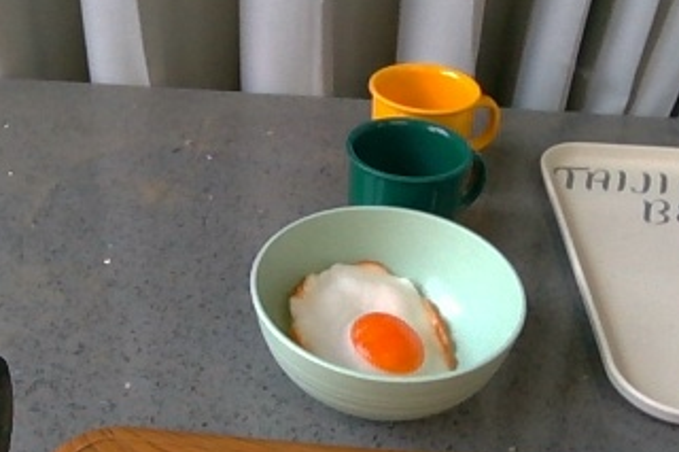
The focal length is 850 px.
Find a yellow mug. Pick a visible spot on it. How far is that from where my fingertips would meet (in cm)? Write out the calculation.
Where the fingertips would meet: at (342, 384), depth ≈ 10.2 cm
Yellow mug: at (431, 92), depth ≈ 61.3 cm
Ahead = object depth − fingertip depth = 61.3 − 10.2 = 51.1 cm
Right of the fingertips ≈ 11.0 cm
Down from the fingertips ≈ -10.3 cm
Straight-line distance = √(ahead² + right² + down²) = √(51.1² + 11.0² + (-10.3)²) = 53.3 cm
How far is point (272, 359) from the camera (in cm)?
44.1
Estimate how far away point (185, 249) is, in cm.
52.4
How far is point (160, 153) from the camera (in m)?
0.627
